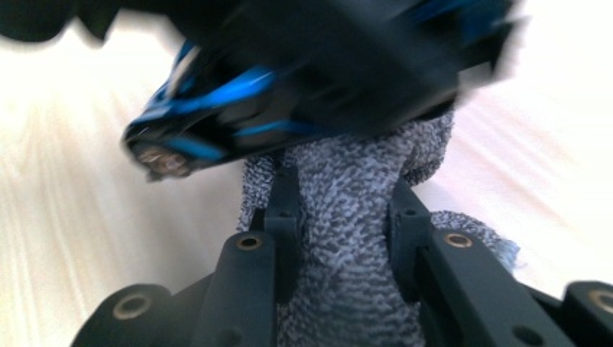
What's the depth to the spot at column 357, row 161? 8.2 cm
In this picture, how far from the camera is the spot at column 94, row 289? 16.2 cm
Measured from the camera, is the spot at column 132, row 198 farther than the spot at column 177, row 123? yes
